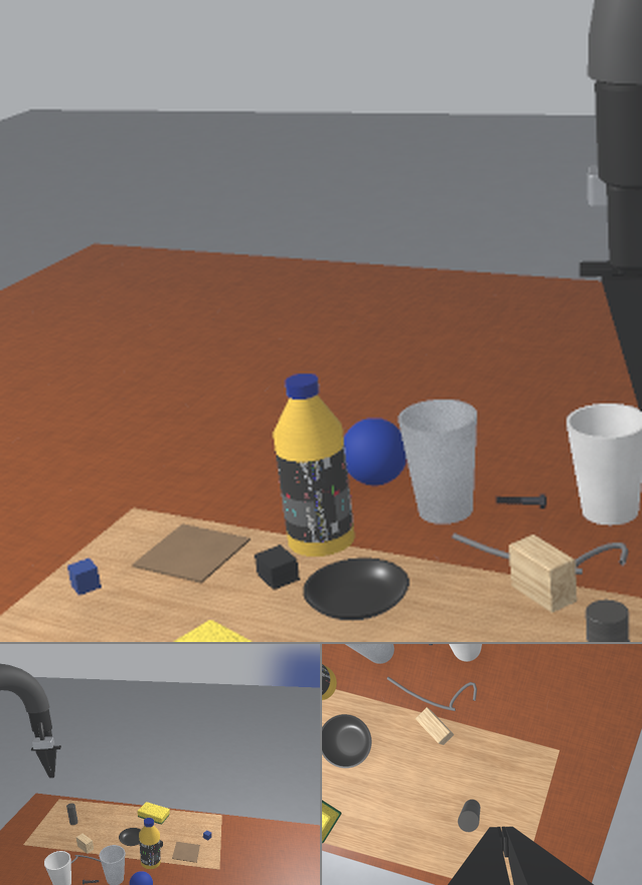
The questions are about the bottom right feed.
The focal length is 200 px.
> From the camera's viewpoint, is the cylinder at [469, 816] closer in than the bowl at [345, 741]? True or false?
true
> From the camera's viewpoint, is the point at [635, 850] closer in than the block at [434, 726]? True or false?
false
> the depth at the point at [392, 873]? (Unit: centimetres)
about 105.1 cm
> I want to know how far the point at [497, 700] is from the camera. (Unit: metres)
about 0.356 m
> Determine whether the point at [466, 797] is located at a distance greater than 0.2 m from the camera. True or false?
true
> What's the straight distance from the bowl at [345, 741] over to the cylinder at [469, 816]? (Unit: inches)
about 10.5 in
